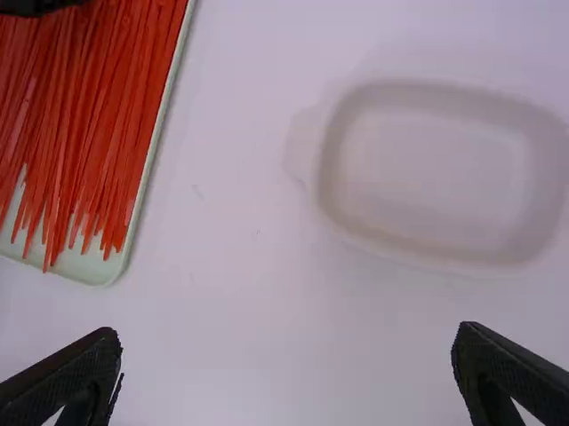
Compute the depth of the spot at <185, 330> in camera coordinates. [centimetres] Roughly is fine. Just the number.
34

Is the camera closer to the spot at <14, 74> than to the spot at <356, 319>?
Nope.

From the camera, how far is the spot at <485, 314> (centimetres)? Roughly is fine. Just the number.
29

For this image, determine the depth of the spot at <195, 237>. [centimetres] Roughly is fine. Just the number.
34

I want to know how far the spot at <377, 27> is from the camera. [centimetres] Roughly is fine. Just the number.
32

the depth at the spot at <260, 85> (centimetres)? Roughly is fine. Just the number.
33

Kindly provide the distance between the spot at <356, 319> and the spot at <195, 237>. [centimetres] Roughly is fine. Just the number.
17

